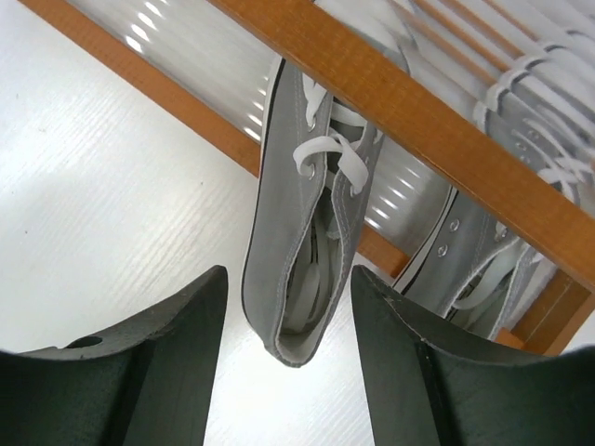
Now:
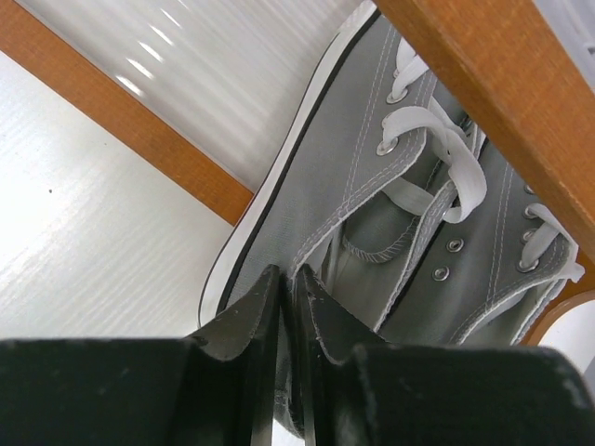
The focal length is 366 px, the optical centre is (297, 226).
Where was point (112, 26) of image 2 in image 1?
[231, 73]
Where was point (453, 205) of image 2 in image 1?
moved
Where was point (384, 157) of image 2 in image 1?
moved
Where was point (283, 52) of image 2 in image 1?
hidden
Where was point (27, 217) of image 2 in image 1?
[190, 200]
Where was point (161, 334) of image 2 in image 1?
hidden
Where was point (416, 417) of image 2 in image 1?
on the gripper
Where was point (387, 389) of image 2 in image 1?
on the gripper
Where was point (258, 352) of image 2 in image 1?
on the gripper
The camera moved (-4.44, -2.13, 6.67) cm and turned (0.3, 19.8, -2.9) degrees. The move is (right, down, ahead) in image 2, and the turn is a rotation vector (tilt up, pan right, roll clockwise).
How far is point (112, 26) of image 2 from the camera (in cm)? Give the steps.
Match in image 1: (231, 73)
Lens distortion: small
Corrected for the turn = (231, 73) rotated by (-0.3, -19.8, 2.9) degrees = (95, 48)
Parallax in y = 48 - 26 = 22 px
Pixels from centre = 48 - 226 = -178 px
Depth = (focal length * move down - pixels from centre * move ahead) / parallax = (366 * (-2.13) - (-178) * 6.67) / 22 = (-779.58 - (-1187.26)) / 22 = 407.68 / 22 = 18.5 cm
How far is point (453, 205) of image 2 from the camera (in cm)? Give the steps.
Match in image 1: it moved, so can't triangulate
Estimated depth ≈ 13.8 cm
